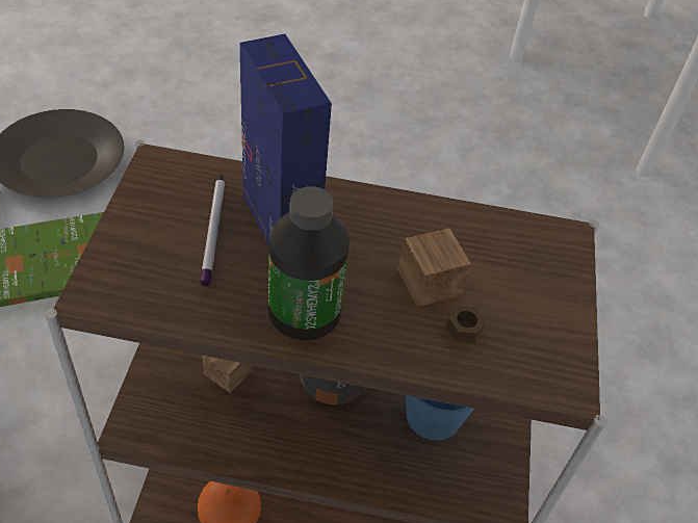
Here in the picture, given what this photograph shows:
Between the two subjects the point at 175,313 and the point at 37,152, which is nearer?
the point at 175,313

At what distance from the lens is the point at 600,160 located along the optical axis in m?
1.514

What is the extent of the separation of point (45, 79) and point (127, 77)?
15.2 centimetres

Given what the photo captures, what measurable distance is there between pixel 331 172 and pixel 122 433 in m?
0.728

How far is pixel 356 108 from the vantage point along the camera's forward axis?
155.7 cm

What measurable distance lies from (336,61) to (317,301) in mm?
1130

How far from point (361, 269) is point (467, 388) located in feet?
0.449

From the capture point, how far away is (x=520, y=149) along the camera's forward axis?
151.7 cm

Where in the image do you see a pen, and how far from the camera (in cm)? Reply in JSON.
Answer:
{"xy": [212, 232], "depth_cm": 69.4}

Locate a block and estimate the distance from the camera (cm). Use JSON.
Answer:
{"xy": [434, 266], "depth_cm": 64.6}

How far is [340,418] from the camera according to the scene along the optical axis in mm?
850

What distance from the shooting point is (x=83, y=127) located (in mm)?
1448

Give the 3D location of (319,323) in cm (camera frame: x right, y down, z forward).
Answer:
(-2.2, 4.8, 62.7)

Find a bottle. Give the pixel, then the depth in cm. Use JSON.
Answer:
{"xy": [307, 266], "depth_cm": 57.4}

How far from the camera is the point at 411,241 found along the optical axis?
2.169 feet

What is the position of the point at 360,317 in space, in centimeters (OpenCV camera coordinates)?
(0.9, 4.5, 65.9)

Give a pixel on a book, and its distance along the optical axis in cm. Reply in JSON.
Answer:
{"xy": [31, 259], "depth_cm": 123.9}

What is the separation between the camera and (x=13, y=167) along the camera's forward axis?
4.499 ft

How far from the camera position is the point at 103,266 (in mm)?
671
